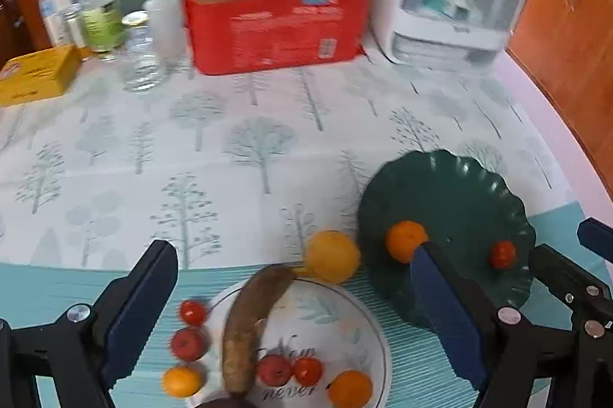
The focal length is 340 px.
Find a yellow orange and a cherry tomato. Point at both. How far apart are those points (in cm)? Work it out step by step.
Yellow orange: at (332, 256), depth ≈ 30.3 cm
Cherry tomato: at (503, 254), depth ≈ 31.9 cm
Offset across the image ≈ 20.7 cm
Depth offset = 31.9 − 30.3 = 1.6 cm
Straight-line distance = √(offset across the image² + depth offset²) = √(20.7² + 1.6²) = 20.8 cm
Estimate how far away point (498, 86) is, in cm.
56.4
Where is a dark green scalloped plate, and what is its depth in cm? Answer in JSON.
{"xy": [456, 201], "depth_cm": 38.8}
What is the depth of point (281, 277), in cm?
31.0
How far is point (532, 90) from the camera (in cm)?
57.1
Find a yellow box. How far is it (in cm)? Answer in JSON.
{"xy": [36, 73], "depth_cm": 46.9}
